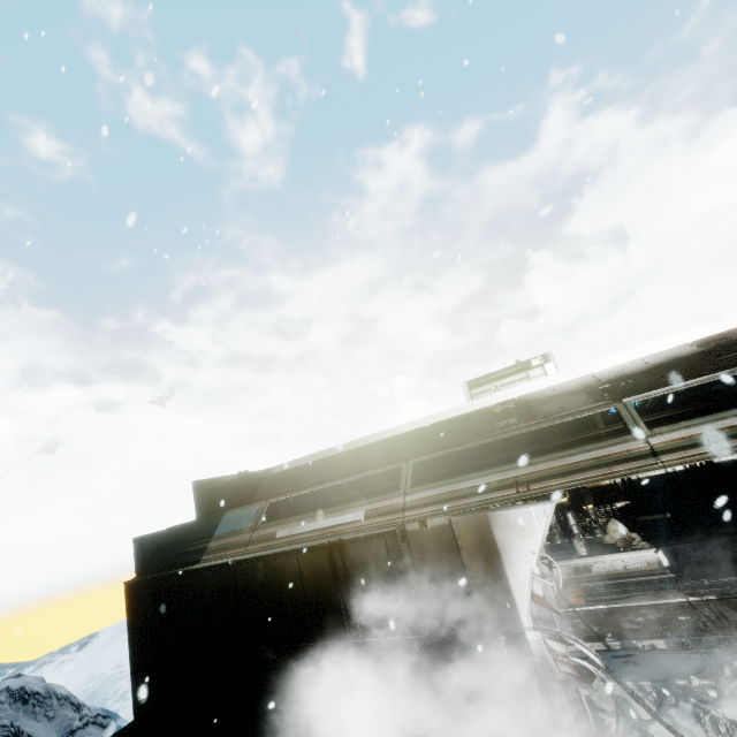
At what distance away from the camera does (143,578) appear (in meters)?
8.27

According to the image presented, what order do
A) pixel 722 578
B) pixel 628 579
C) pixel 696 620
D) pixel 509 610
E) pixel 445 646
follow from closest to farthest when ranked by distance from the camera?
pixel 509 610 → pixel 445 646 → pixel 696 620 → pixel 722 578 → pixel 628 579

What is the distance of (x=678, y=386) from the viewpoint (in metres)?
5.21

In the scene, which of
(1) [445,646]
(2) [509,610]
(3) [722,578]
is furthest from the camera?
(3) [722,578]

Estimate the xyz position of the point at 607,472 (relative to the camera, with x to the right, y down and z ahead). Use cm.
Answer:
(312, 136, 480)

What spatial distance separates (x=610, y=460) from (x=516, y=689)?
3.07 metres

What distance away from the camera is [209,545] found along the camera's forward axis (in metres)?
8.23

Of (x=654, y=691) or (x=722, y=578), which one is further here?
(x=722, y=578)

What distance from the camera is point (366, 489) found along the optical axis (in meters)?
13.8

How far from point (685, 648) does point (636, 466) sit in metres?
4.03

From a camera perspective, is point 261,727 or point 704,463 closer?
point 261,727

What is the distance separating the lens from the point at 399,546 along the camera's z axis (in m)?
5.63

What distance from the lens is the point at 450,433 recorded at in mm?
7902

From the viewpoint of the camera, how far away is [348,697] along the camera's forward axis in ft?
18.7

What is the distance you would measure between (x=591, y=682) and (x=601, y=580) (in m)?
6.79

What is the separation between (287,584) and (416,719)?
2716 mm

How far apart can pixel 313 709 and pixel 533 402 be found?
6550 millimetres

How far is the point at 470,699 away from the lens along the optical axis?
511 cm

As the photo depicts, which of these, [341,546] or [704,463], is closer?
[341,546]

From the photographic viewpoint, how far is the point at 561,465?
17.1ft

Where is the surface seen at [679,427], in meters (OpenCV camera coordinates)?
(4.02, 0.77, 4.76)

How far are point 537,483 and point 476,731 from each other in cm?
327

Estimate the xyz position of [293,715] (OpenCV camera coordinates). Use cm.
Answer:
(-125, 575, 610)
